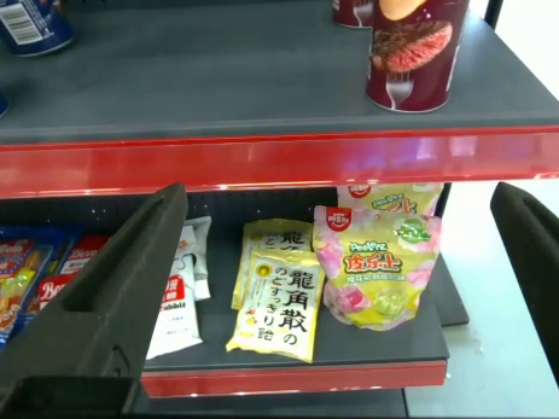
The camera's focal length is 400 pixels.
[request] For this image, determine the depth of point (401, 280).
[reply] 554 mm
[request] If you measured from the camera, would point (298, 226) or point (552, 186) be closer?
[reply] point (298, 226)
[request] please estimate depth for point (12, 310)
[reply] 669 mm
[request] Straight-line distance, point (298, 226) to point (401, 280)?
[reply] 249 mm
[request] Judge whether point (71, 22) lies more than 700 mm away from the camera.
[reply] no
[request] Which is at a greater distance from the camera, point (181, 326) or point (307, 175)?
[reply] point (181, 326)
